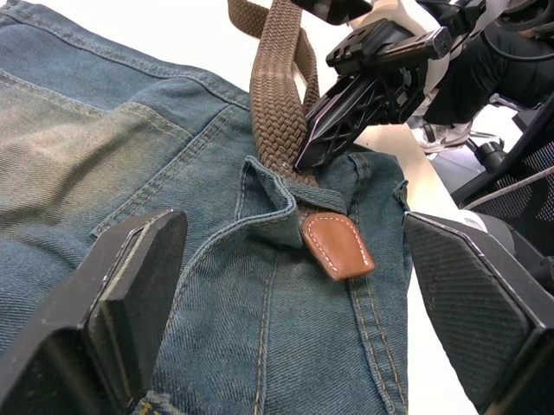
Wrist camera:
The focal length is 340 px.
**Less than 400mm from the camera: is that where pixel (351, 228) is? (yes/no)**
yes

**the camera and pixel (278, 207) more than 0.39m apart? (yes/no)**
no

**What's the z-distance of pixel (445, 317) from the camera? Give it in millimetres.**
79mm

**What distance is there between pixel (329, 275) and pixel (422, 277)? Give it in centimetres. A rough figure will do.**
9cm

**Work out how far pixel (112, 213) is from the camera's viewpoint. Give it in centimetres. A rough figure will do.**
18cm

